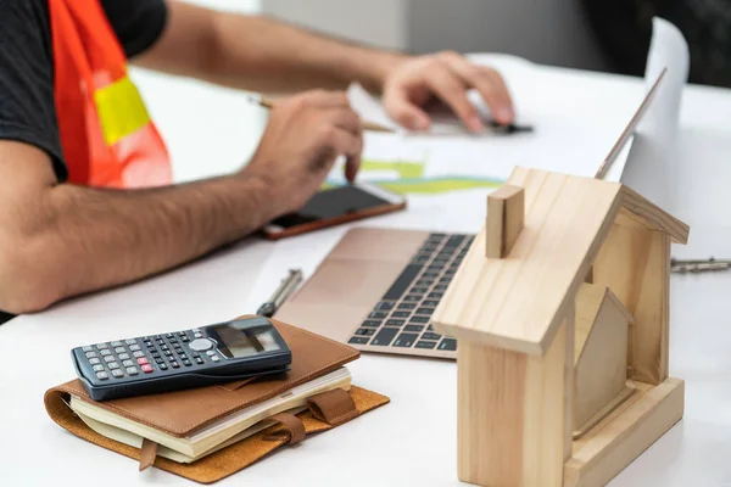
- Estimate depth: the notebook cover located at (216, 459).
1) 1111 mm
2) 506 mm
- 1
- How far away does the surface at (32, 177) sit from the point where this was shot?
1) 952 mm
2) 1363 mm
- 2
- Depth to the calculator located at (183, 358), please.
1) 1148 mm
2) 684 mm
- 1
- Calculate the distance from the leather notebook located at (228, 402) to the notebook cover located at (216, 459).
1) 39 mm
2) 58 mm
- 1
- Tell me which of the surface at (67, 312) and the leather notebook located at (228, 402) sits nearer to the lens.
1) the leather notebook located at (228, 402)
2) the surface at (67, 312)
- 1
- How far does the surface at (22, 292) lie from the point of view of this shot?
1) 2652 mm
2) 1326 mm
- 2
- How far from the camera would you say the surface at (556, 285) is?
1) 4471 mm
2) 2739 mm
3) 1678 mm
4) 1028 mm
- 4
